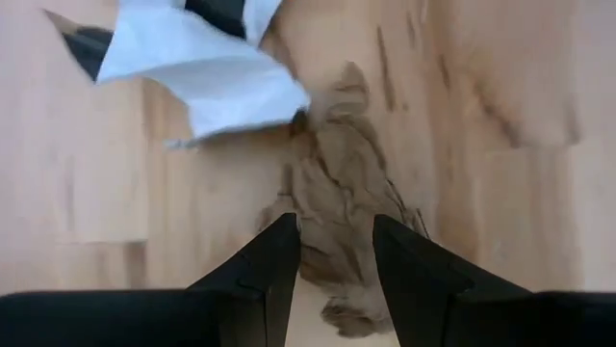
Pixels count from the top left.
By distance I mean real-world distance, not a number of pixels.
Euclidean the point at (293, 271)–the point at (198, 253)	1.6 inches
true distance the point at (214, 131) to the point at (165, 296)	3.2 inches
distance from camera to the point at (293, 271)	3.7 inches
the point at (58, 162) ↔ the point at (269, 175) distance	3.2 inches
the point at (198, 253) distance to camera	4.5 inches
lens-to-point at (214, 131) distance	4.3 inches
which farther the point at (269, 175) or the point at (165, 296)	the point at (269, 175)
